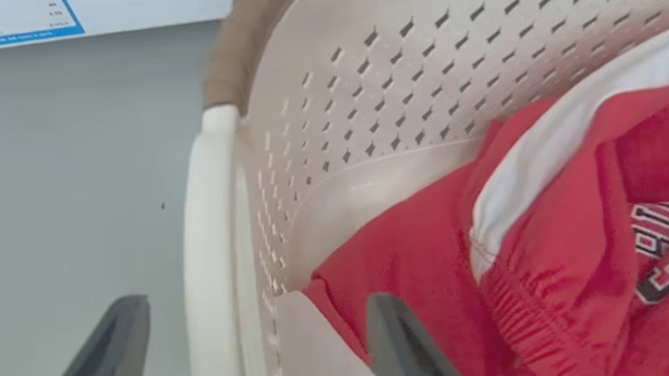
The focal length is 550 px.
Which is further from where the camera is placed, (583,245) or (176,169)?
(176,169)

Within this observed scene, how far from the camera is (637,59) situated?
8.19 inches

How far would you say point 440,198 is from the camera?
0.23 metres

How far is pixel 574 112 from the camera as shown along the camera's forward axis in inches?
8.03

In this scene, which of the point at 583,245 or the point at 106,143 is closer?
the point at 583,245

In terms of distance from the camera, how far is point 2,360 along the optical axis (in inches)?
9.62

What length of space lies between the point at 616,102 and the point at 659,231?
54mm

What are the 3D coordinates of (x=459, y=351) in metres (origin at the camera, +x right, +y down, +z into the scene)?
(0.046, 0.061, 0.205)

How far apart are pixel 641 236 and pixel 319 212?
123 millimetres

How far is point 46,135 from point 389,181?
17.8 centimetres

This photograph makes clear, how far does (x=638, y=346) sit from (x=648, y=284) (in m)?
0.03

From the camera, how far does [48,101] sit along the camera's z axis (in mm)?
284

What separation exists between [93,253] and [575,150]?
0.22 meters

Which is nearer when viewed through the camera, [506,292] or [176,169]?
[506,292]

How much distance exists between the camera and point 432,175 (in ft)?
0.84

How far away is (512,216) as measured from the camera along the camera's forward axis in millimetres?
199

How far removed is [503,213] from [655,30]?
0.311ft

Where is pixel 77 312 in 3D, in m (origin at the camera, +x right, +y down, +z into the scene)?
(-0.128, 0.061, 0.256)

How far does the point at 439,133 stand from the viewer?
0.832 feet

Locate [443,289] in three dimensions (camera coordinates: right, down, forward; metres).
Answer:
(0.042, 0.039, 0.217)

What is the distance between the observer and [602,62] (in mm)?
239
